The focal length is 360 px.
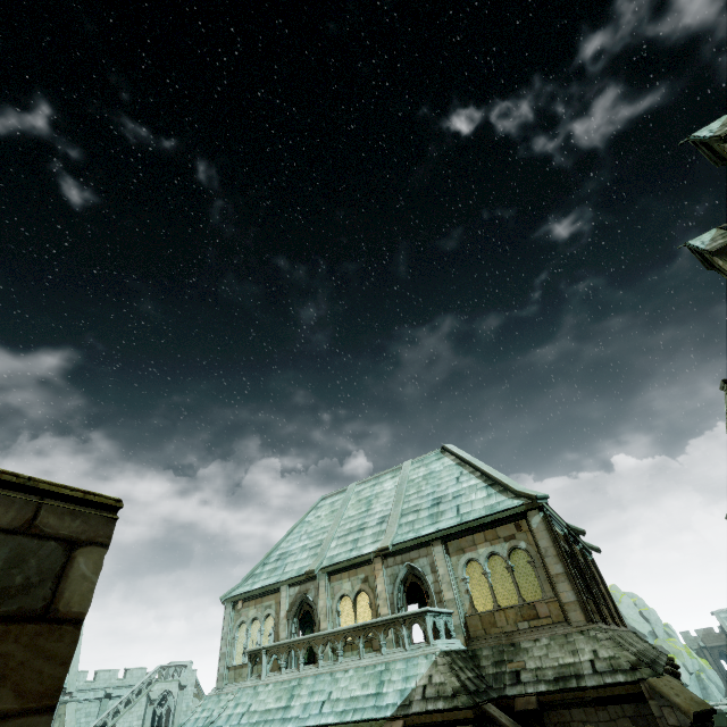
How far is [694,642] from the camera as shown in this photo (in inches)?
2315

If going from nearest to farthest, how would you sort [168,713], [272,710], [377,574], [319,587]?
1. [272,710]
2. [377,574]
3. [319,587]
4. [168,713]

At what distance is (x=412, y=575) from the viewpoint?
53.2 ft

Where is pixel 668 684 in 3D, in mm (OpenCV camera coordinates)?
(8037, 8456, 9578)

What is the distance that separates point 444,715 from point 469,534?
6340 millimetres

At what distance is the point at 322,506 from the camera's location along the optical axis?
25.4m

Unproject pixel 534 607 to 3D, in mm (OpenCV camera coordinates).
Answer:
(6195, 8829, 13172)

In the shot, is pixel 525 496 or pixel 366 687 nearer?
pixel 366 687

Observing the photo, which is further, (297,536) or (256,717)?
(297,536)

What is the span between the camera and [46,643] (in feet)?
6.68

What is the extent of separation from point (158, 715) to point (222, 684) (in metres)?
29.0

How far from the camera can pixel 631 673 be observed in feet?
33.6

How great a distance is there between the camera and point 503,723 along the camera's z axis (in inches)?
394

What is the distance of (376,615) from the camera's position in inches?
637

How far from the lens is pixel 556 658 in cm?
1167

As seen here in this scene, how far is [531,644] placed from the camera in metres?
12.4

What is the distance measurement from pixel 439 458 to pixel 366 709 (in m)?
12.6

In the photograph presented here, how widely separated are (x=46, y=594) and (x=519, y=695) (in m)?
14.5

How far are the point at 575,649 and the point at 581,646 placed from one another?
20cm

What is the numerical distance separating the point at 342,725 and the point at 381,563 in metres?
6.07

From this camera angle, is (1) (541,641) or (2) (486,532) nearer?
(1) (541,641)

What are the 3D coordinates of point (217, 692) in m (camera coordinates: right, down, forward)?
(-7.41, 16.69, 18.45)

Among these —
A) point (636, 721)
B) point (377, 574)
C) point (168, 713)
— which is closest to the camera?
point (636, 721)
